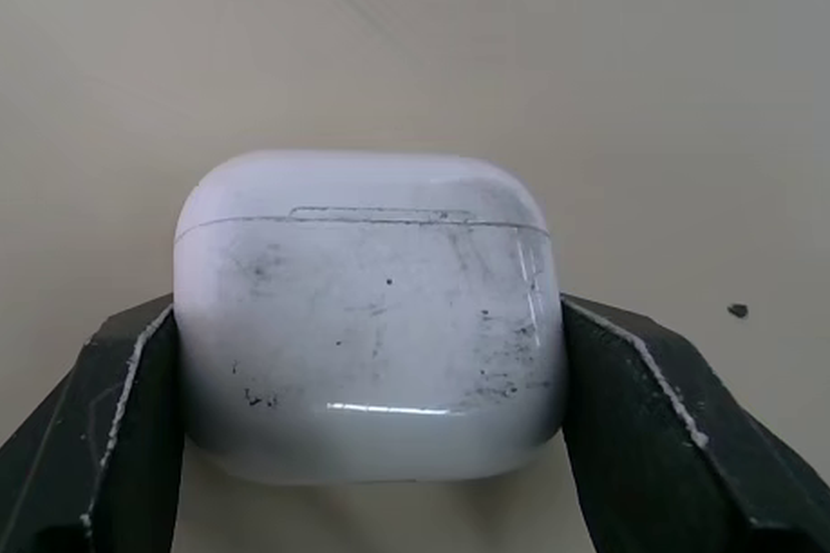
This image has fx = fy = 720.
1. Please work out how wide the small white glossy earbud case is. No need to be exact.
2in
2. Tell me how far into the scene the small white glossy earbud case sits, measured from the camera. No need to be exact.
3in
